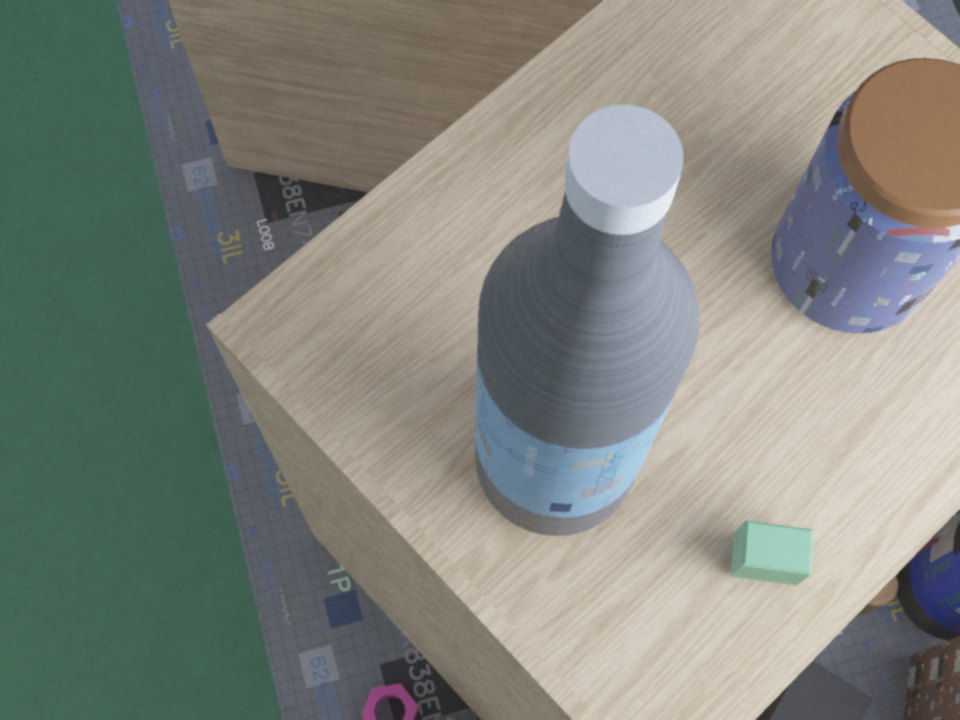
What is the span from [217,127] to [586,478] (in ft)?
2.40

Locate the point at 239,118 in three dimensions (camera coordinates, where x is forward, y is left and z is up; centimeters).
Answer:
(113.8, 20.1, 20.2)

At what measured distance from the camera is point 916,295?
2.028 ft

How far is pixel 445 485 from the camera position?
0.64 m

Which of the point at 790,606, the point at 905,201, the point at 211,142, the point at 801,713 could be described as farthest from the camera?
the point at 211,142

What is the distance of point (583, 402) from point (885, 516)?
0.25 meters

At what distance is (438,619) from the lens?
77.2cm

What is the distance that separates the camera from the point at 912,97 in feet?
1.82

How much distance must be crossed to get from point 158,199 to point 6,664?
0.65 meters

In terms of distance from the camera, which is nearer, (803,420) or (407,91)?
(803,420)

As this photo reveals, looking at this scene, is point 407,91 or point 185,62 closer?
point 407,91

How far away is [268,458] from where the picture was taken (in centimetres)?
114.3

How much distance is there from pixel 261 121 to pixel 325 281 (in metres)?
0.50

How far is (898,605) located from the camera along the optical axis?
110.7 centimetres

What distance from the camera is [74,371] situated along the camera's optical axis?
1812mm

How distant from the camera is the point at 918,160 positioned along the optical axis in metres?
0.55

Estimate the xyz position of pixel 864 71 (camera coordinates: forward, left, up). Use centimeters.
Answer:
(71.1, -20.1, 15.1)

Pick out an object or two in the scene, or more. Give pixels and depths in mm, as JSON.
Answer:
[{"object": "jar", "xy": [877, 202], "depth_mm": 547}, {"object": "bottle", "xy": [585, 332], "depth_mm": 422}]
